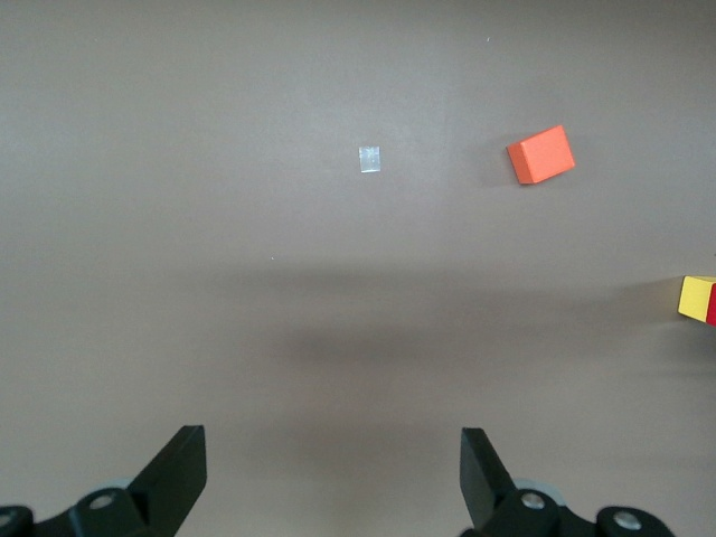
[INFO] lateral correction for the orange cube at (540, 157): Right
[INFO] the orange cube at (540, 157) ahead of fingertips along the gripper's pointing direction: 32.7 cm
